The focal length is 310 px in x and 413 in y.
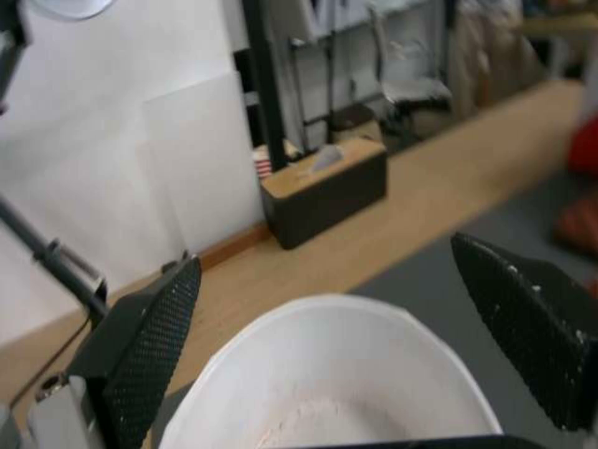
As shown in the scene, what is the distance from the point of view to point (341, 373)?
320 mm

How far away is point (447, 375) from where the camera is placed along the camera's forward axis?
242 millimetres

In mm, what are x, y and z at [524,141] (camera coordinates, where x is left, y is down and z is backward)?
(-497, -140, -660)

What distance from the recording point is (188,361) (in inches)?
16.73

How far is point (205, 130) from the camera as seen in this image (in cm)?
51.6

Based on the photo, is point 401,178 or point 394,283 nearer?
point 394,283

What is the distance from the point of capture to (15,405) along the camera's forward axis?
17.04 inches

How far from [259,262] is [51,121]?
1.184 feet

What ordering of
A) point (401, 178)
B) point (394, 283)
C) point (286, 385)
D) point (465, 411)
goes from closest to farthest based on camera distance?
point (465, 411)
point (286, 385)
point (394, 283)
point (401, 178)

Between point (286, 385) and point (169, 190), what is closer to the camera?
point (286, 385)

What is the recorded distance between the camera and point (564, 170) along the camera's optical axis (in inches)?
22.01

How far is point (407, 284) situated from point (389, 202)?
0.19 metres

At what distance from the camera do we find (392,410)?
293mm

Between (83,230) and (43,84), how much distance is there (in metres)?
0.18

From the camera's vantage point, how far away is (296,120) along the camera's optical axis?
256.2 cm

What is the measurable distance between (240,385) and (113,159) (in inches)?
15.19

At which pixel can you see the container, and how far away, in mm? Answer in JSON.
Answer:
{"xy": [336, 368], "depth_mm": 321}

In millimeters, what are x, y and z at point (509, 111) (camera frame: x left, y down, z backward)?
(-550, -224, -783)
